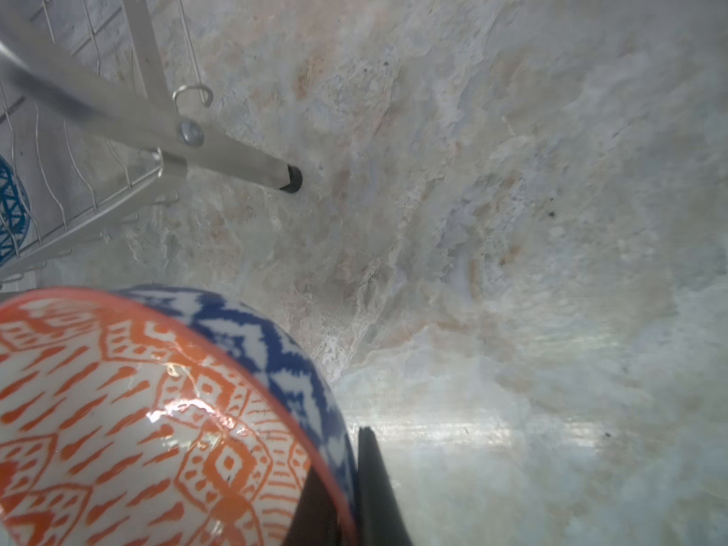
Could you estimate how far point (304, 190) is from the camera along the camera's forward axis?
0.19 metres

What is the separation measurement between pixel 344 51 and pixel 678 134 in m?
0.16

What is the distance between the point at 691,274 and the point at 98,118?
228mm

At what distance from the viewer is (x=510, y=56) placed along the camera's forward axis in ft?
0.49

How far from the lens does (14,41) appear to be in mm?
68

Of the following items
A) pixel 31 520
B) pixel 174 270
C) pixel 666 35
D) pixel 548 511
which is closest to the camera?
pixel 31 520

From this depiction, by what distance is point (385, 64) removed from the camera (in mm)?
168

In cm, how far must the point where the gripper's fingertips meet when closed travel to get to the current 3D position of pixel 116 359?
8.0

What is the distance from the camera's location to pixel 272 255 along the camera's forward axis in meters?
0.20

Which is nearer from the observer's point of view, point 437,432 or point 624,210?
point 624,210

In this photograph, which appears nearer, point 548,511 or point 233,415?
point 233,415

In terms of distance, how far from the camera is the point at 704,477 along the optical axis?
144 millimetres

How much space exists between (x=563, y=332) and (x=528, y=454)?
2.47 inches

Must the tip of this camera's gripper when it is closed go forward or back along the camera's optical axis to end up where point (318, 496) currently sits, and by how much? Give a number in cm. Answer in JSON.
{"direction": "back", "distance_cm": 2.8}

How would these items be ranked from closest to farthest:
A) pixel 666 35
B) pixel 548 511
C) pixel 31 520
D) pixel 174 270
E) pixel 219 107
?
pixel 31 520 < pixel 666 35 < pixel 548 511 < pixel 219 107 < pixel 174 270

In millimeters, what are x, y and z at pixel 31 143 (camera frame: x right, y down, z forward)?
(-321, -118, 274)

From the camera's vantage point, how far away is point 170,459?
11.4cm

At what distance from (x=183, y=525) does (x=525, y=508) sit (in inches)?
6.49

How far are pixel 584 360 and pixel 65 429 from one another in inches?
8.33

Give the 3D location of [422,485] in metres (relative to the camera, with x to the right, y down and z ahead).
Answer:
(0.034, 0.118, 0.183)

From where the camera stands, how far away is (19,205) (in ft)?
0.72

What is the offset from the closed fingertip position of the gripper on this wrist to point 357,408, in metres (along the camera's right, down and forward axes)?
(0.002, 0.029, 0.098)

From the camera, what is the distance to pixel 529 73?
0.490ft

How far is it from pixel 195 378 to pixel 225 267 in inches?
4.39

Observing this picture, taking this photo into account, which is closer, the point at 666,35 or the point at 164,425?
the point at 164,425

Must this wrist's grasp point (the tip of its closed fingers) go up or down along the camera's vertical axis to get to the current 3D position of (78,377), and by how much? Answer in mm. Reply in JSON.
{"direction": "up", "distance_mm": 19}

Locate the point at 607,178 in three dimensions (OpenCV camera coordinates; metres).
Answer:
(0.108, -0.040, 0.144)
